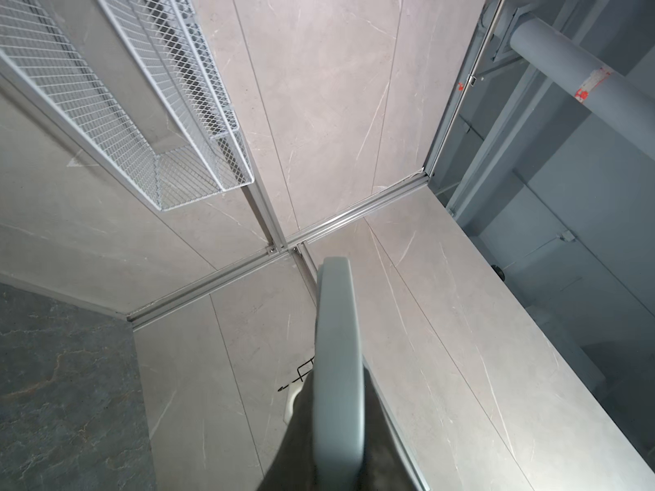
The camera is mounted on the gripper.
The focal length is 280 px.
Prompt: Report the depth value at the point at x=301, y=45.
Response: about 39.9 centimeters

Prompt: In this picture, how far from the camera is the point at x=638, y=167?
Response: about 189.7 centimeters

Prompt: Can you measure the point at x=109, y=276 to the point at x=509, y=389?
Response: about 94.2 centimeters

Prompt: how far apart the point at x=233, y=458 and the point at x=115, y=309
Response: about 43.4 centimeters

